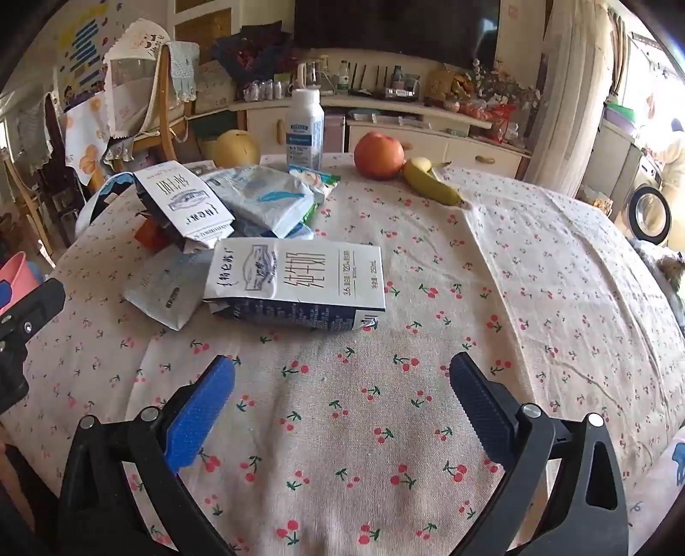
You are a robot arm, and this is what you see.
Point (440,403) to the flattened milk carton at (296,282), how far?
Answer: 0.129m
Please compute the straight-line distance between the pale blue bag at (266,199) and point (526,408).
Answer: 0.256m
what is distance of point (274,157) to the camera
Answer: 0.438m
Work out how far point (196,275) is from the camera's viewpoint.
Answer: 0.200m
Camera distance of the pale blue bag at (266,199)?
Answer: 0.242m
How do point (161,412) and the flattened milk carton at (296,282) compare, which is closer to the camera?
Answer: point (161,412)
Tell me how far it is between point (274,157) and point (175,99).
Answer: 1.089m
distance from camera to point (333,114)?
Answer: 1.159m
